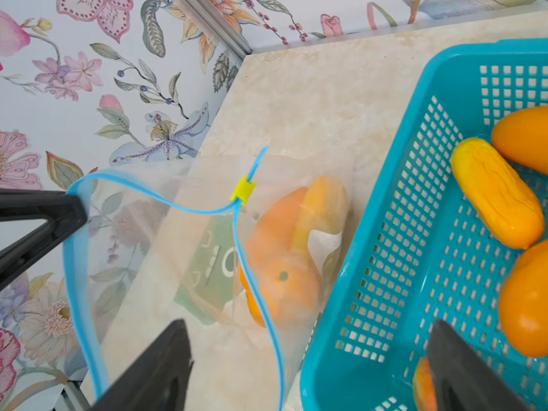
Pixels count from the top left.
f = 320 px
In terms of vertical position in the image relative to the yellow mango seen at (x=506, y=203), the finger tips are further down.
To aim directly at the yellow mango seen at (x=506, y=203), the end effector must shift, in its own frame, down.
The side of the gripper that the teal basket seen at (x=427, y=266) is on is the right.
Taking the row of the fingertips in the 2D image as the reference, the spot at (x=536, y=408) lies below it.
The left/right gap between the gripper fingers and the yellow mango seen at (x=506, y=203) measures 17.2cm to the right.
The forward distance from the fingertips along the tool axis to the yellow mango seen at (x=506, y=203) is 18.0cm.
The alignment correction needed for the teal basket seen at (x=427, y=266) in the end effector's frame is 12.0cm to the right and 16.0cm down.
